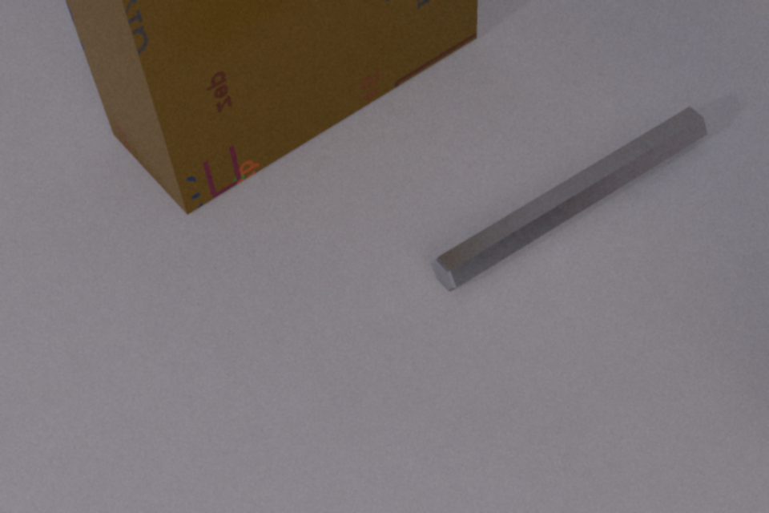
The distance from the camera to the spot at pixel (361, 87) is 28.2 centimeters.
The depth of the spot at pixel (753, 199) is 26.4 centimeters.
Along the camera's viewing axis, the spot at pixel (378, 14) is 26.8 centimeters out.
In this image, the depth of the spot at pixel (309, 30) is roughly 25.6 centimeters.
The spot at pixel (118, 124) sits 27.5 centimeters from the camera.
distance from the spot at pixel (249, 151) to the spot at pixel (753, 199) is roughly 12.3 centimeters
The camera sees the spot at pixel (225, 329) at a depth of 24.8 centimeters.
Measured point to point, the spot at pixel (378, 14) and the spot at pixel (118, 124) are 7.1 centimeters apart.
